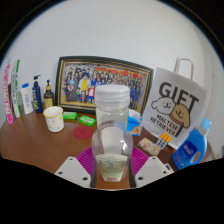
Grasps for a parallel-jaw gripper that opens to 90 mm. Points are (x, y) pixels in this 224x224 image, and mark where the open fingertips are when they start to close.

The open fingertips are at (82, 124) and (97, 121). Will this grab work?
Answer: Yes

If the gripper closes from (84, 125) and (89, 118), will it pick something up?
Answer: Yes

